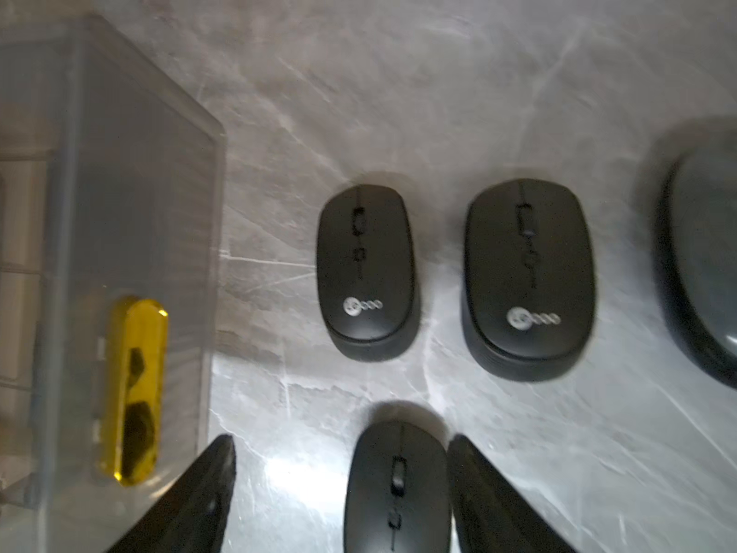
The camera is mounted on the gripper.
<question>What is the depth value of the mouse at pixel x=396, y=483? Round it.</question>
<answer>17 cm</answer>
<question>What's the straight distance from the surface at x=417, y=480 over to the surface at x=380, y=494? Round it.</question>
<answer>2 cm</answer>
<question>Give me the depth of the surface at x=639, y=197. Round it.</question>
<answer>18 cm</answer>
<question>Along the viewing direction, how far away is the surface at x=517, y=211? Round it.</question>
<answer>17 cm</answer>
<question>Estimate the distance between the camera and the surface at x=332, y=105. Round it.</question>
<answer>21 cm</answer>
<question>Let me check the distance from the surface at x=332, y=105 to the mouse at pixel x=396, y=483. Round it.</question>
<answer>22 cm</answer>
